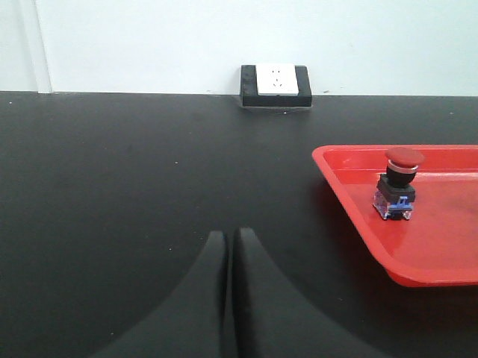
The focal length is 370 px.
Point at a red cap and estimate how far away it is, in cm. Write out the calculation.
Pixel: (404, 156)
Edge pixels: (387, 157), (424, 157)
Size in pixels = 424 - 387 = 37 px
Physical size ≈ 3.9 cm
Depth = focal length × physical size / size in pixels = 370 × 3.9 / 37 = 39.0 cm
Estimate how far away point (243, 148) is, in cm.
59.0
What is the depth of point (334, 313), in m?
0.301
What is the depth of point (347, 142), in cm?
62.0
